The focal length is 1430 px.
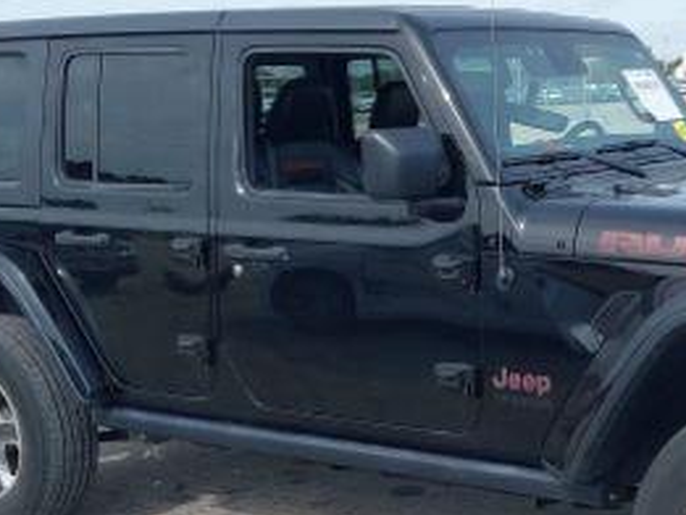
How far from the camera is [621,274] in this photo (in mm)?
3893

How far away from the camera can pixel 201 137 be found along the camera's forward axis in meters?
4.82

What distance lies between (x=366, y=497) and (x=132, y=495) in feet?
3.24

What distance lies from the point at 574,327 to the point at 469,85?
0.84m

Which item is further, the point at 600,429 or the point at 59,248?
the point at 59,248

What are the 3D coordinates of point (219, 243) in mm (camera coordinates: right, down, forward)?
(-399, -46, 4745)

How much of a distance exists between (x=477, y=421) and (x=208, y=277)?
3.55ft

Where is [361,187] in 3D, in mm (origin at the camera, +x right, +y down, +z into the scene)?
(59, -216, 4480)

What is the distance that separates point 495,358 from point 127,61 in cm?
177

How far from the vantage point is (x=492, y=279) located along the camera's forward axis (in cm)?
413

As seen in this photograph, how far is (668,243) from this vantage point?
3.80 meters

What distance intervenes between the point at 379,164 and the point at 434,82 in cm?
43

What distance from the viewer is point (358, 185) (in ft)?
14.8

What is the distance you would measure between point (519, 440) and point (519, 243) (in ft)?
1.94

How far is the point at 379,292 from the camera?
4358 millimetres

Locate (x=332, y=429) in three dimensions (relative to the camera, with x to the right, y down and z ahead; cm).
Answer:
(-3, 56, 462)

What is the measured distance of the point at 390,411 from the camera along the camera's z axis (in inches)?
174

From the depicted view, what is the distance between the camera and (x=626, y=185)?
4.37 m

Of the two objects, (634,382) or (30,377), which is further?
(30,377)

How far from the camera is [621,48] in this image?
17.0ft
